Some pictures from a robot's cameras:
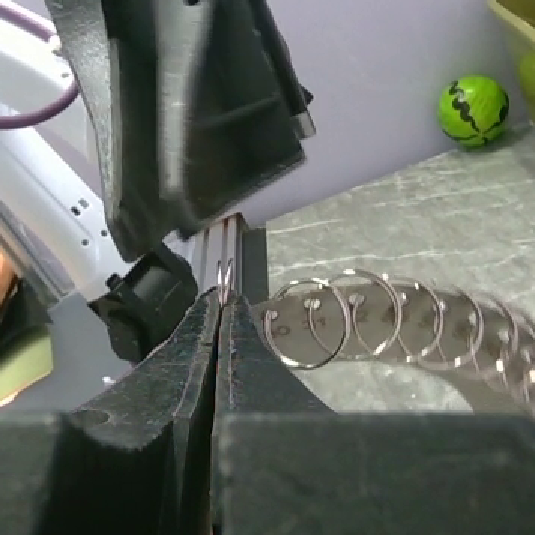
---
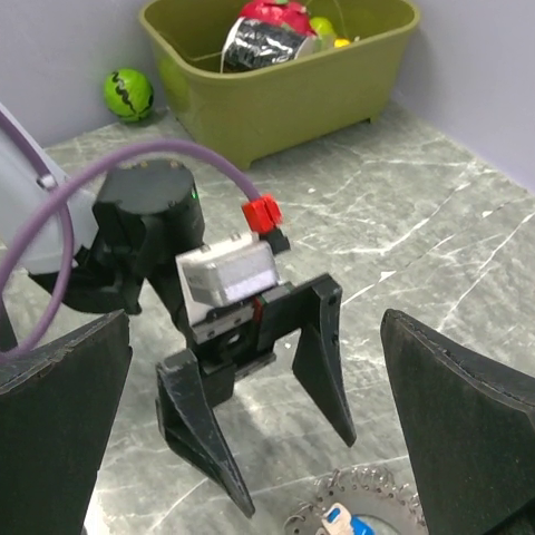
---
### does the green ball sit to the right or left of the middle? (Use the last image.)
Left.

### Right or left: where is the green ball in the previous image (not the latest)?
Right.

